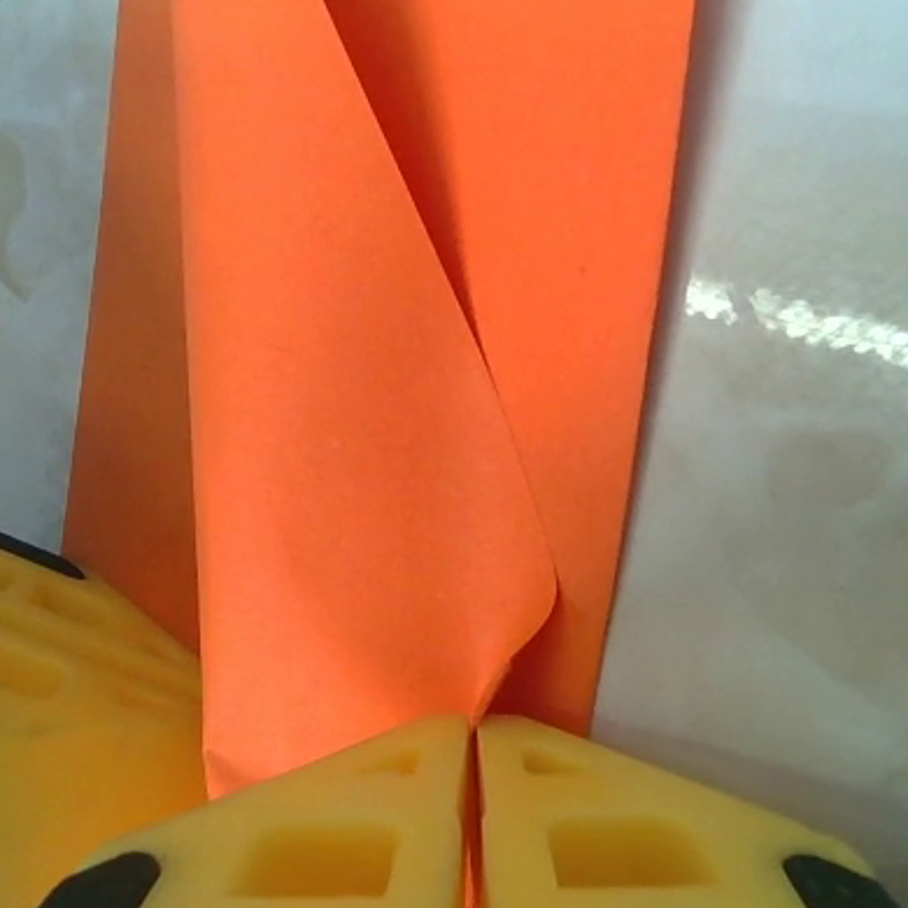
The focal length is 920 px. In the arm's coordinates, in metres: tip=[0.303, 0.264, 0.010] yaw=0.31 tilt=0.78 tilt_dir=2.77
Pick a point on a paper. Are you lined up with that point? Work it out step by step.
Paper: pixel (357, 378)
Where the gripper would land if lowered vertically: (484, 756)
Gap right in the image ~ -0.007 m
Gap up in the image ~ 0.039 m
Image right, in the arm's axes = (cos(yaw), sin(yaw)) = (cos(0.31), sin(0.31)) = (0.952, 0.305)
Image up, in the arm's axes = (-sin(yaw), cos(yaw)) = (-0.305, 0.952)
Move = gap right * image right + gap up * image up = -0.007 * (0.952, 0.305) + 0.039 * (-0.305, 0.952) = (-0.019, 0.035) m
Goal = tip + move = (0.303, 0.264) + (-0.019, 0.035) = (0.284, 0.299) m
Length of the move = sqrt((-0.019)**2 + 0.035**2) = 0.040 m
Lined up (within 0.02 m)? 0.040 >= 0.02, so no
